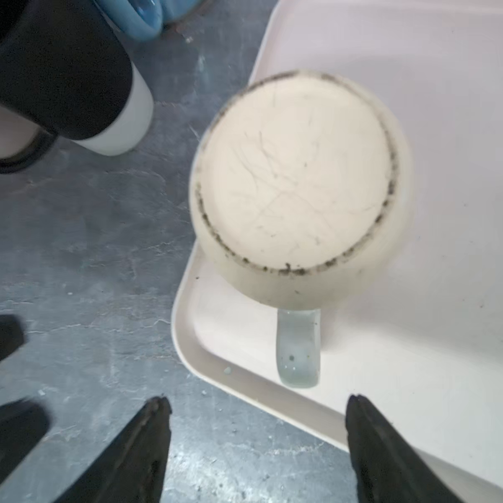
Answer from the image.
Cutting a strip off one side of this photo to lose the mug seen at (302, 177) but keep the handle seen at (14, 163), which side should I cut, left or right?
right
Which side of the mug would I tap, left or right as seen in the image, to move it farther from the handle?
left
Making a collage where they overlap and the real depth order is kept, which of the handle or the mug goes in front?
the mug
